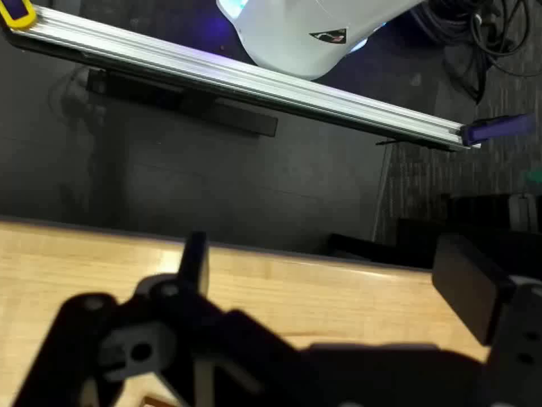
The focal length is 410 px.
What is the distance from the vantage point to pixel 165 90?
4.175 feet

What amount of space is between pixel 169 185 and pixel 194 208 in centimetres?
10.7

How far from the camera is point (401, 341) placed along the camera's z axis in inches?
16.15

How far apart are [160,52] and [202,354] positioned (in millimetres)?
400

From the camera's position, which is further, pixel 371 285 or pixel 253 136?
pixel 253 136

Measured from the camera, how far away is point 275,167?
1.42 meters

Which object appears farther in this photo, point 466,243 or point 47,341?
point 466,243

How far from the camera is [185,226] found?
1.32 meters

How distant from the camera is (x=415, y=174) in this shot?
1615 mm

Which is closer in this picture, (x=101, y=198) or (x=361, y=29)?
(x=361, y=29)

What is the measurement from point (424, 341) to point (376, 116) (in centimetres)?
26.9

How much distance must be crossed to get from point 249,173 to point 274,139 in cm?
14.8

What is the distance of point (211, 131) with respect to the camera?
4.401ft

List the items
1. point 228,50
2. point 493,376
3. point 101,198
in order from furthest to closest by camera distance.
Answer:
point 101,198, point 228,50, point 493,376

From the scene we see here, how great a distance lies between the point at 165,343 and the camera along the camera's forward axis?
0.366 feet

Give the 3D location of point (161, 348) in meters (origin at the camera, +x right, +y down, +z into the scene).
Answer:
(-0.030, 0.040, 0.112)

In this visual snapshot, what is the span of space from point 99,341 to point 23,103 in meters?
1.29

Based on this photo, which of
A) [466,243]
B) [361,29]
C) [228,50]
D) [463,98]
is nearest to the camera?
[466,243]

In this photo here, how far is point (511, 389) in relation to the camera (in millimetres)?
75

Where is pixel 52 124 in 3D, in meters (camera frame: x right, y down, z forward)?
(-0.635, -0.230, 1.174)

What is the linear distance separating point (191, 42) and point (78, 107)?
89.8 cm

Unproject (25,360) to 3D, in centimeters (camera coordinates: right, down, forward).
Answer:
(-18.3, 11.7, 29.9)

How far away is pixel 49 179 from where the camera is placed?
3.852 ft
